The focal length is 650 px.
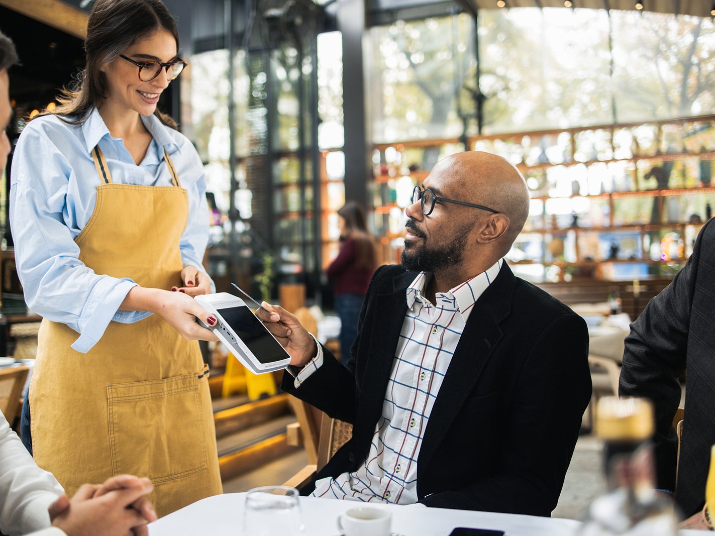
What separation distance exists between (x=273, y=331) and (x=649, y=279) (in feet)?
27.4

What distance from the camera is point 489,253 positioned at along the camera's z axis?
1.90 metres

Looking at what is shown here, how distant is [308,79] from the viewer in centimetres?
982

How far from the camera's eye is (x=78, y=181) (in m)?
1.60

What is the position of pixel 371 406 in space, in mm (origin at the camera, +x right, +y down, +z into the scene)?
(38, 370, 1751)

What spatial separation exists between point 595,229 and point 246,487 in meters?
6.97

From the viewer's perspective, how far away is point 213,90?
770 cm

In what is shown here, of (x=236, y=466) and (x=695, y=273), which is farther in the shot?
(x=236, y=466)

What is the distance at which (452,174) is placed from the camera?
1.88 metres

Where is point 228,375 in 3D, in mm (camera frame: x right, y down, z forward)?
(-1072, 893, 5398)

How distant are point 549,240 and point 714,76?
10.3ft

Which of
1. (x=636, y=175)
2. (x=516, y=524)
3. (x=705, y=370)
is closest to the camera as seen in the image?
(x=516, y=524)

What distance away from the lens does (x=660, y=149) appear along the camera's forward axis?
30.2 feet

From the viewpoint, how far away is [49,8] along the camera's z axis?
4130 mm

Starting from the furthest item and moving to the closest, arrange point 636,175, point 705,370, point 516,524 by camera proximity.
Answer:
1. point 636,175
2. point 705,370
3. point 516,524

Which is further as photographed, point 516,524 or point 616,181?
point 616,181

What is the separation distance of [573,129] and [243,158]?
4736mm

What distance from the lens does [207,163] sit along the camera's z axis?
753 cm

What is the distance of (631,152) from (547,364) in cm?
865

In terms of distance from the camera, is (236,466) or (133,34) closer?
(133,34)

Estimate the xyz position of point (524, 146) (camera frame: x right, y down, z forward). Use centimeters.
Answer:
(248, -181, 975)

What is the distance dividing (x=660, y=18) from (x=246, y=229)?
6.59 m

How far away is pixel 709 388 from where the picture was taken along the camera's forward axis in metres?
1.41
